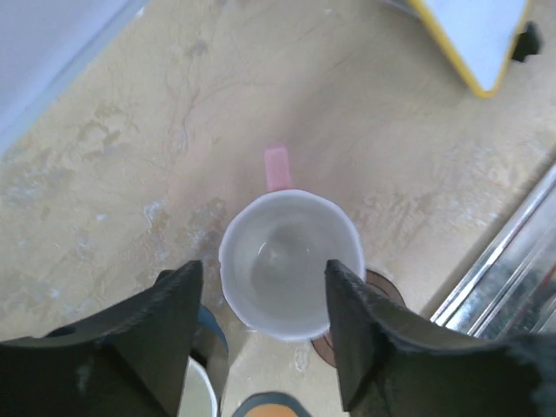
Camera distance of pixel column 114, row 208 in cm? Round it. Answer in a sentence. Seen from the camera, pixel column 114, row 208 lies at a depth of 31 cm.
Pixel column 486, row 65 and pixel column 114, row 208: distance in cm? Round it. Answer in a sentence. The real-world distance between pixel column 486, row 65 and pixel column 114, row 208 is approximately 36 cm.
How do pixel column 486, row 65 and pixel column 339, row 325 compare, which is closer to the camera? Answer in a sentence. Between pixel column 339, row 325 and pixel column 486, row 65, the nearer to the camera turns out to be pixel column 339, row 325.
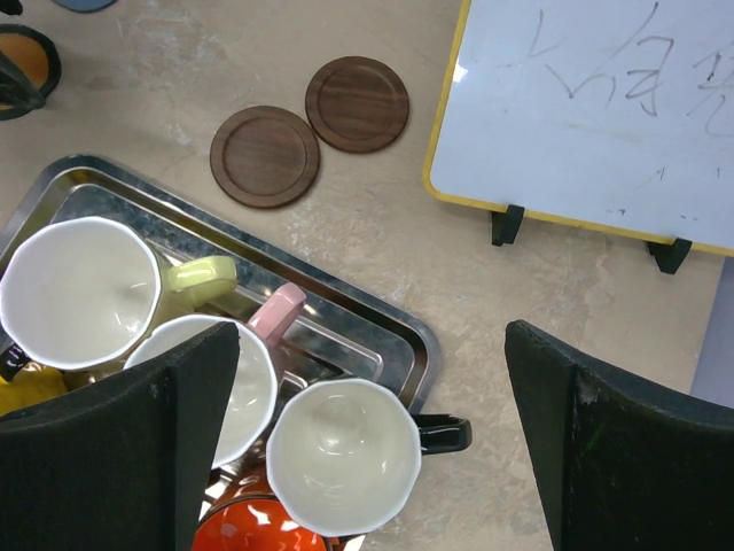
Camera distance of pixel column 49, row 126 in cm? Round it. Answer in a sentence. Seen from the camera, pixel column 49, row 126 lies at a depth of 36 cm.
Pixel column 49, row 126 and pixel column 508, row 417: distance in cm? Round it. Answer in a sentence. The real-world distance between pixel column 49, row 126 and pixel column 508, row 417 is approximately 45 cm.
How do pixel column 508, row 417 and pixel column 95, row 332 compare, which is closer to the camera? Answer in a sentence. Between pixel column 95, row 332 and pixel column 508, row 417, the nearer to the camera turns out to be pixel column 95, row 332.
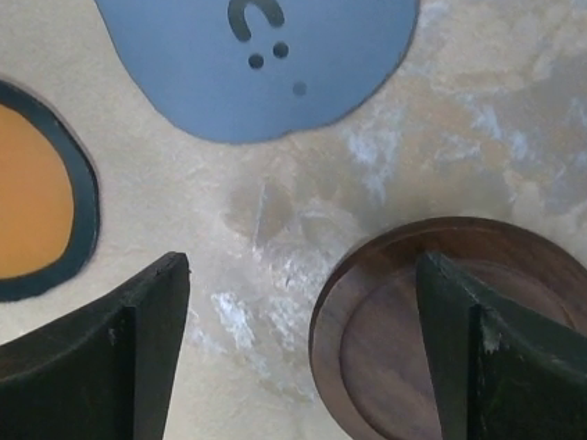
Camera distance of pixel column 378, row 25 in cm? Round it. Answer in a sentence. Seen from the camera, pixel column 378, row 25 lies at a depth of 14 cm.
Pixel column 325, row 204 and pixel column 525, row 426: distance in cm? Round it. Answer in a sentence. The real-world distance between pixel column 325, row 204 and pixel column 525, row 426 is approximately 9 cm.
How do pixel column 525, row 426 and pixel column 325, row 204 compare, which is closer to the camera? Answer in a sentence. Between pixel column 325, row 204 and pixel column 525, row 426, the nearer to the camera turns out to be pixel column 525, row 426.
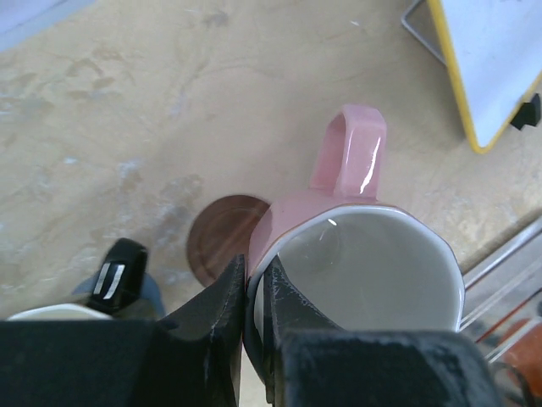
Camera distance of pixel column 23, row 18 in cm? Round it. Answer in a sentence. Seen from the camera, pixel column 23, row 18 lies at a depth of 28 cm.
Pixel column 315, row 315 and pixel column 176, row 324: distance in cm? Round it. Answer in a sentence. The real-world distance between pixel column 315, row 315 and pixel column 176, row 324 is approximately 3 cm.
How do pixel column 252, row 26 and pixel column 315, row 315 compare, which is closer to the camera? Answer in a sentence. Between pixel column 315, row 315 and pixel column 252, row 26, the nearer to the camera turns out to be pixel column 315, row 315.
